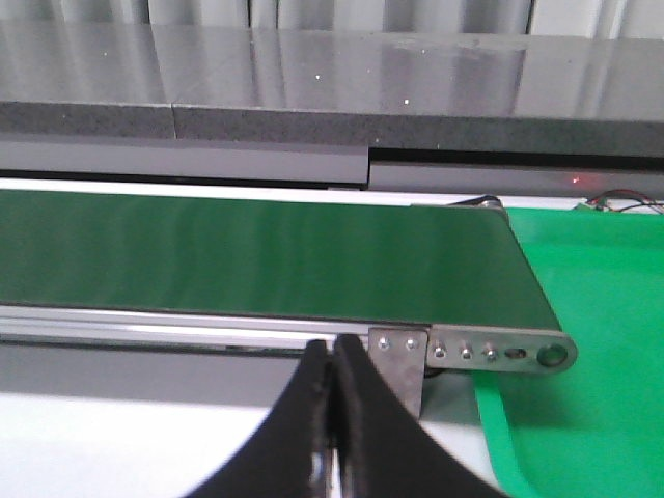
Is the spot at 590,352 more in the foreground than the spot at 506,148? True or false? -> True
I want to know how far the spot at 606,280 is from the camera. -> 17.7 in
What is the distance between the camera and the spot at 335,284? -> 12.7 in
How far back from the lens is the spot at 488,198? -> 17.3 in
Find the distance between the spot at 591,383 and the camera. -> 13.5 in
